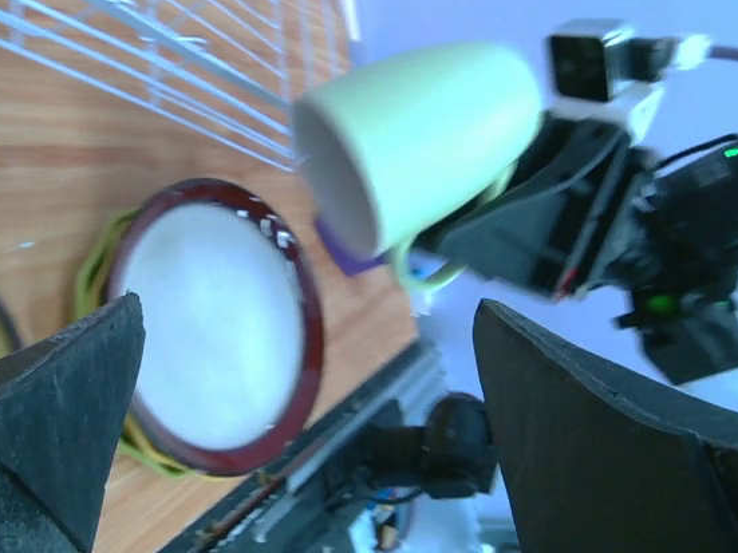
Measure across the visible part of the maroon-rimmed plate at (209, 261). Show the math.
True size ≈ 19.9 cm
Edge pixels: (191, 179), (247, 472)
Apparent size = √((247 − 191)² + (472 − 179)²) = 298 px
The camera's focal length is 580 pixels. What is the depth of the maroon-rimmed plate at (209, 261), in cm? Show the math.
Depth = focal length × true size / apparent size = 580 × 19.9 / 298 = 38.7 cm
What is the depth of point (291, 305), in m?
0.470
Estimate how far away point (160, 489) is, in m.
0.387
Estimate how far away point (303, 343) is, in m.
0.470
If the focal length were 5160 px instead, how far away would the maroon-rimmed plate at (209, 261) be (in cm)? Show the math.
Depth = focal length × true size / apparent size = 5160 × 19.9 / 298 = 344.6 cm
